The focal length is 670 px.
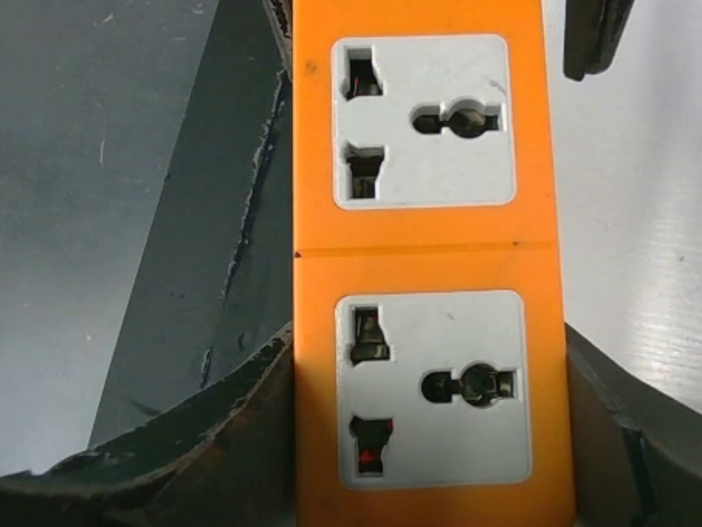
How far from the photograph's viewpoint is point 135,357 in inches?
16.03

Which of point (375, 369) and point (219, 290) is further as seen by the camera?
point (219, 290)

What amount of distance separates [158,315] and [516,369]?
32.1cm

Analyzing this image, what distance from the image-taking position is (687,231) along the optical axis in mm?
281

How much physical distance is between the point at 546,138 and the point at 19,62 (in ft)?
1.642

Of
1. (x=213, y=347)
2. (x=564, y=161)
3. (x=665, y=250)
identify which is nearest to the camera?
(x=665, y=250)

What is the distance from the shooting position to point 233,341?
1.247 ft

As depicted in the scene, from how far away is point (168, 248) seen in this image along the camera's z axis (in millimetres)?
415

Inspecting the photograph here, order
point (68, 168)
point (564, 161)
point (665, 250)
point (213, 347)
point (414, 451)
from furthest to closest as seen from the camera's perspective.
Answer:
point (68, 168) > point (213, 347) > point (564, 161) > point (665, 250) > point (414, 451)

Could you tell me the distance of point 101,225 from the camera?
0.445 meters

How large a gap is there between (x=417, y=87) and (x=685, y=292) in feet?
0.673

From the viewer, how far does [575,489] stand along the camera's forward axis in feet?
0.378

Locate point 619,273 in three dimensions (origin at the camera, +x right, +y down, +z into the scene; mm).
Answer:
(122, 5, 291)

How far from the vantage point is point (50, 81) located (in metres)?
0.502

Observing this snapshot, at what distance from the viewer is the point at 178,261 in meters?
0.409

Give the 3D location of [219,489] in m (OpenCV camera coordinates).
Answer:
(-0.016, 0.027, 0.084)

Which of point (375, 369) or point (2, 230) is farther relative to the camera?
point (2, 230)

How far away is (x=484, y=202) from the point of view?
0.123 metres

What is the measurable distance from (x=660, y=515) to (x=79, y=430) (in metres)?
0.399

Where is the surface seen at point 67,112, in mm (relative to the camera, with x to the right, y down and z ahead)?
(-192, -104, 486)

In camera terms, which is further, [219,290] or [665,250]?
[219,290]

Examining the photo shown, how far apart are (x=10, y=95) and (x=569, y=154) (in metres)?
0.411

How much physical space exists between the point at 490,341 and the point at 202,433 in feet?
0.175
